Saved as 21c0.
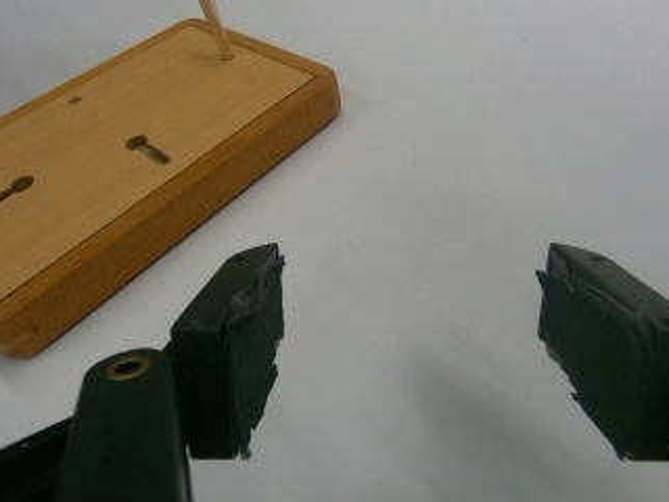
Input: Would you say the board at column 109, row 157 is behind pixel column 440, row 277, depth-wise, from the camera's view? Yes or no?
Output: Yes
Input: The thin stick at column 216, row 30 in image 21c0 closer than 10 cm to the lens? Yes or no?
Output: No
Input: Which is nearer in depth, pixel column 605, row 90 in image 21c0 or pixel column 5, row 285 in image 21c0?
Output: Pixel column 5, row 285 in image 21c0
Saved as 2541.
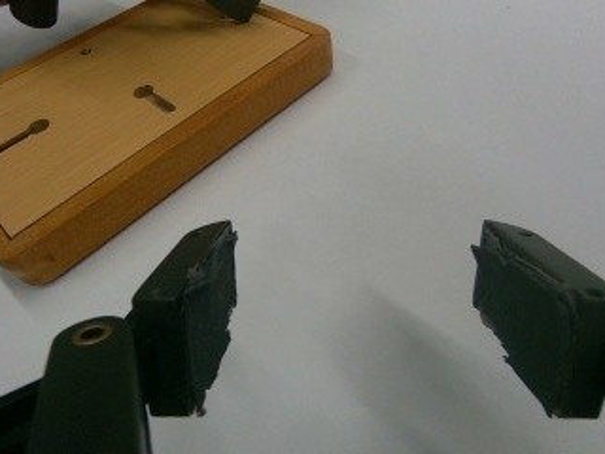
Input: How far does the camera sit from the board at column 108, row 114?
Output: Approximately 18.5 cm
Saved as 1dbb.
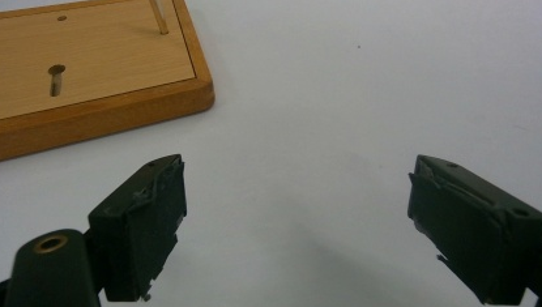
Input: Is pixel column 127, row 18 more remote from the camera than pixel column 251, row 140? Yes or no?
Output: Yes
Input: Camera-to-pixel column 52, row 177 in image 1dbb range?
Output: Approximately 15.5 cm
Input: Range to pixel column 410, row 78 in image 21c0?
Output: Approximately 23.8 cm
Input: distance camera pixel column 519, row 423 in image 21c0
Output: Approximately 12.7 cm
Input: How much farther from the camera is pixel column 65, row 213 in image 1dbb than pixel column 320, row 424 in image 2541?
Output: 2.2 cm
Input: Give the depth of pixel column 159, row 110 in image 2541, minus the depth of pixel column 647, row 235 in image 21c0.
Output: 2.5 cm
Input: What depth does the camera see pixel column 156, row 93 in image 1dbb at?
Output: Approximately 16.2 cm
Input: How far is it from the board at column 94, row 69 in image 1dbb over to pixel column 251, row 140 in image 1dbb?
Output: Approximately 10.4 cm
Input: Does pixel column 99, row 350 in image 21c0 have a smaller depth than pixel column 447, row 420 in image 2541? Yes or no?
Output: No
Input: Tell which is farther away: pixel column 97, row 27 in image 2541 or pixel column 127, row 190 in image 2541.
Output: Pixel column 97, row 27 in image 2541
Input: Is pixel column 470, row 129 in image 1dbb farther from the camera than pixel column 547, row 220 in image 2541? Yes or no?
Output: Yes
